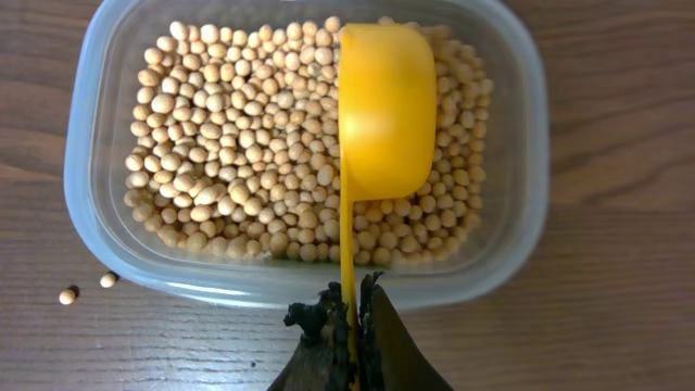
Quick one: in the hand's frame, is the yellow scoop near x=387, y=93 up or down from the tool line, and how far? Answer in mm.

54 mm up.

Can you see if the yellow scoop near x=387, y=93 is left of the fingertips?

No.

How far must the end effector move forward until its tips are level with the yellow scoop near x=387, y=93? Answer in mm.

42 mm.

